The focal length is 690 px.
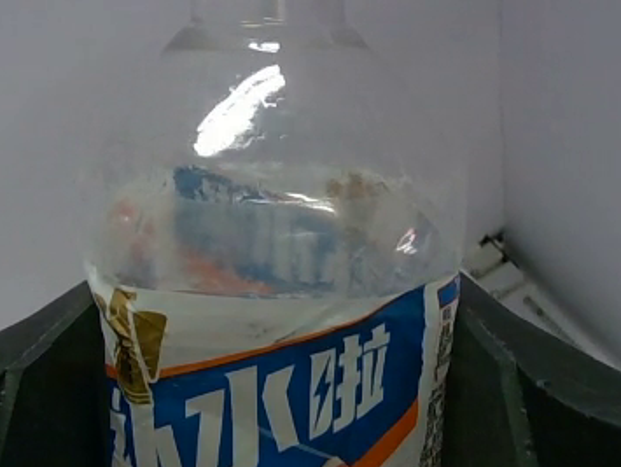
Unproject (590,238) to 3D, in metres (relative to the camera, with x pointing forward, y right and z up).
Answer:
(0.522, 0.210, -0.004)

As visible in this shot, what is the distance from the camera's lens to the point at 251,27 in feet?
0.347

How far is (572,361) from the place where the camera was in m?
0.091

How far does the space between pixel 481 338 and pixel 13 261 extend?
401mm

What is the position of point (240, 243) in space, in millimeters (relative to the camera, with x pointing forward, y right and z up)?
(97, -10, -1)

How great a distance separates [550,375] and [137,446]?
0.058 m

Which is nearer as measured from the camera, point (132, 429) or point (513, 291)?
point (132, 429)

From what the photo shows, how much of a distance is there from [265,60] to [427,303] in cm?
4.4

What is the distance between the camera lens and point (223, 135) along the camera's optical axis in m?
0.104

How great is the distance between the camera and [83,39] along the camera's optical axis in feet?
1.229

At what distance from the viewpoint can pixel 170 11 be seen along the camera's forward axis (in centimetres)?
38.9

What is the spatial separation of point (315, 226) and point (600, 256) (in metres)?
0.475

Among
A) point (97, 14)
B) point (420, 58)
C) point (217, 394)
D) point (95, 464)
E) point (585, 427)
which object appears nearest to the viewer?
point (585, 427)

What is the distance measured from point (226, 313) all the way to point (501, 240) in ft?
1.966

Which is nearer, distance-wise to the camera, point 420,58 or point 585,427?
point 585,427

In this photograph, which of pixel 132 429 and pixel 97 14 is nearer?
pixel 132 429

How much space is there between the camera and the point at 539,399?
0.255ft

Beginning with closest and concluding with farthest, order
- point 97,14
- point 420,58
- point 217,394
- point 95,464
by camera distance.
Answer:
point 217,394, point 95,464, point 97,14, point 420,58

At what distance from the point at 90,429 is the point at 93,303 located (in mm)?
20

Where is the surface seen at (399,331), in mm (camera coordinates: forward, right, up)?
(99, 13, -14)

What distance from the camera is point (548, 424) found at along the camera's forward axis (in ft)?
0.242

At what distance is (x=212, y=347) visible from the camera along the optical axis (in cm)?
9.5

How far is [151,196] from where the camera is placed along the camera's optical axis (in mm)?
103
